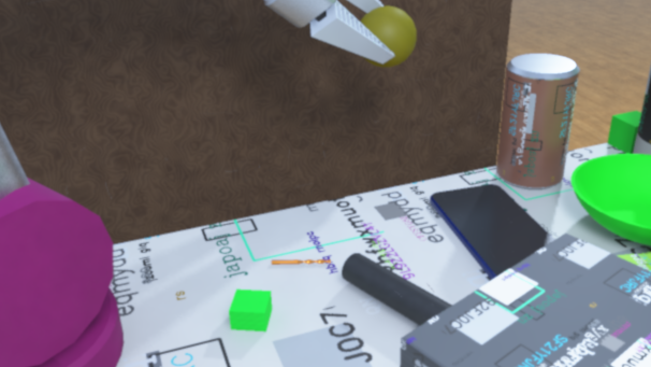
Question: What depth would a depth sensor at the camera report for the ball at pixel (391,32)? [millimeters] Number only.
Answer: 708

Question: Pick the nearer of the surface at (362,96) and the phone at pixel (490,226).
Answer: phone at pixel (490,226)

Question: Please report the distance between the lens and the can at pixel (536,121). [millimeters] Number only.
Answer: 638

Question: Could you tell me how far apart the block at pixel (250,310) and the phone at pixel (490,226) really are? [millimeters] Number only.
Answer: 236

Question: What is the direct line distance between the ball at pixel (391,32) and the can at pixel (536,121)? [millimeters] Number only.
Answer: 178

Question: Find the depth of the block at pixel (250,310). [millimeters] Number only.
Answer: 495

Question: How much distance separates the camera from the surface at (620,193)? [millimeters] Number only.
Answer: 650

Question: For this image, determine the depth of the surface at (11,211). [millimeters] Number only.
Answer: 371

